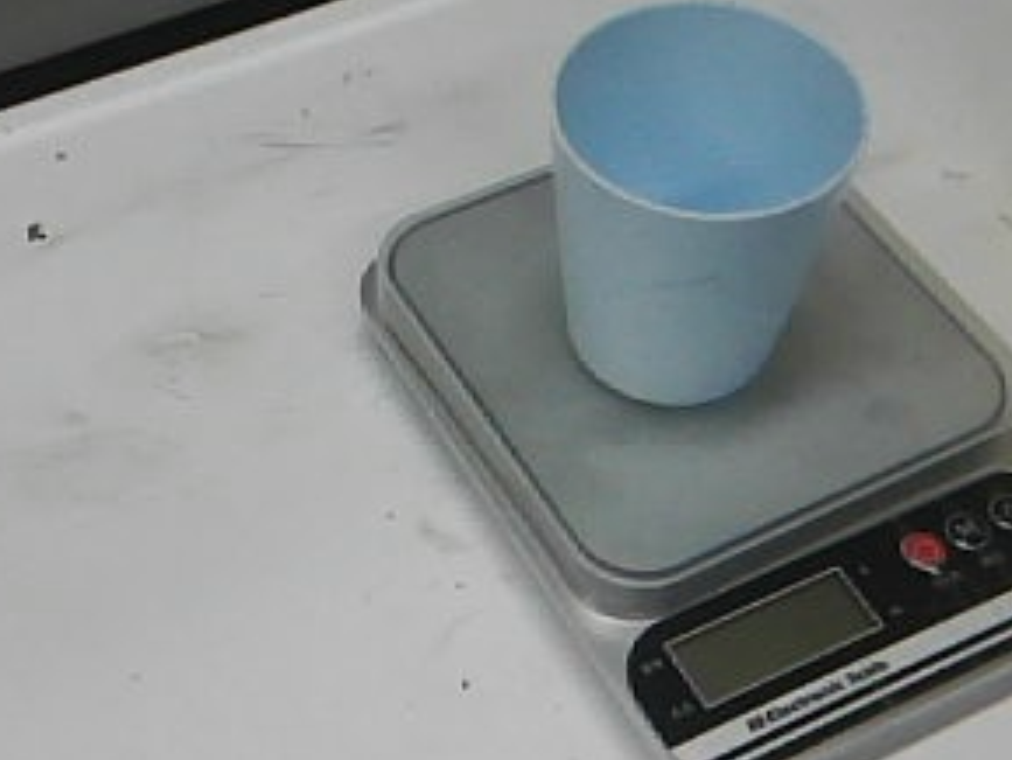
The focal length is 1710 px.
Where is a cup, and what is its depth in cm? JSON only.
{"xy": [709, 120], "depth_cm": 45.0}
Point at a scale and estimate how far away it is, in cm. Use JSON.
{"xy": [800, 569], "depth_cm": 45.0}
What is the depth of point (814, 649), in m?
0.436
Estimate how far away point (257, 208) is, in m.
0.559
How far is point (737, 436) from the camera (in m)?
0.456
